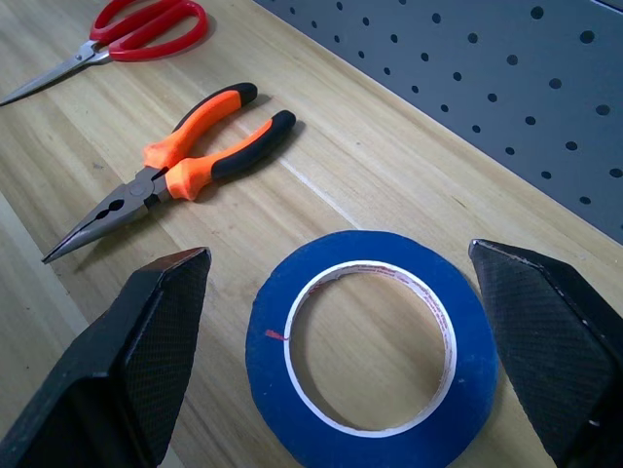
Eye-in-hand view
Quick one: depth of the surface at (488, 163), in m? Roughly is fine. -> 0.24 m, roughly.
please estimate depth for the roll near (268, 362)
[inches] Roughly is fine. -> Its depth is about 7 in.
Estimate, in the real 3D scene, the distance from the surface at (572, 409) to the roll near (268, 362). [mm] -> Close to 129 mm.
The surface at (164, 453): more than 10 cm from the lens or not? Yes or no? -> no
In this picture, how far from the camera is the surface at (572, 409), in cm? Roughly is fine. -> 6 cm.
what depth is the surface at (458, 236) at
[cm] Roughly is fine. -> About 21 cm.
